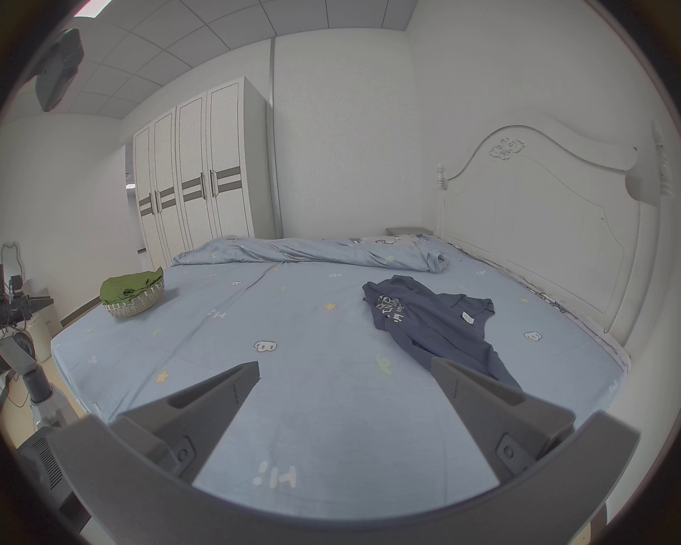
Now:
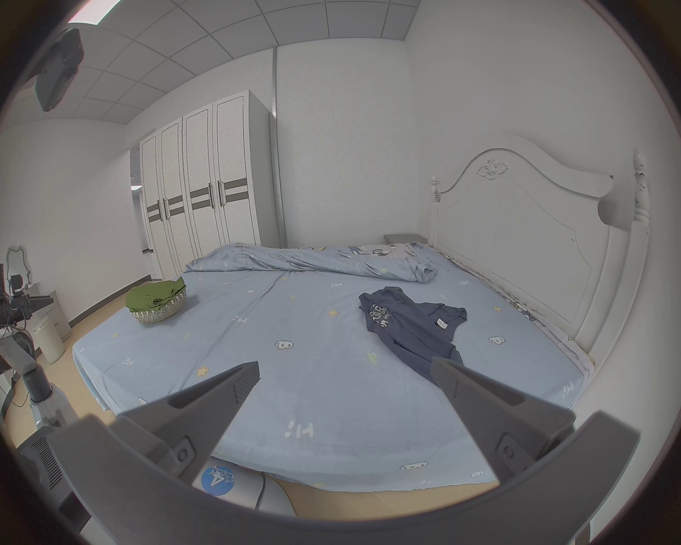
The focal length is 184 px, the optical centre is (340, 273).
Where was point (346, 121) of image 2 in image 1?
[346, 110]
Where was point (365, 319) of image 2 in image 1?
[371, 313]
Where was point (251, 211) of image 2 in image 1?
[244, 202]
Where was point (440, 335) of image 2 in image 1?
[471, 331]
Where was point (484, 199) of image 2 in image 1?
[499, 181]
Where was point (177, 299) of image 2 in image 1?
[151, 291]
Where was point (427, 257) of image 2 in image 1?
[436, 247]
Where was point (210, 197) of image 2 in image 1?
[202, 188]
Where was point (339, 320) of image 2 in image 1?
[338, 315]
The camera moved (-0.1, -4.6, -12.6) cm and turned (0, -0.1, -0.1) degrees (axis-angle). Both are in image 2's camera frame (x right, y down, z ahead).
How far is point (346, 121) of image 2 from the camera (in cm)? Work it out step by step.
Match in image 1: (346, 110)
Lens distortion: too large to triangulate
Depth by eye: about 162.7 cm
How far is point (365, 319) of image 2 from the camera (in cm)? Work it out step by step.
Match in image 1: (371, 313)
Lens distortion: small
Corrected for the turn = (371, 313) rotated by (0, 0.1, 0.1) degrees = (371, 313)
Parallax in x = 371 - 365 = 6 px, too small to triangulate
Depth by eye: about 59.2 cm
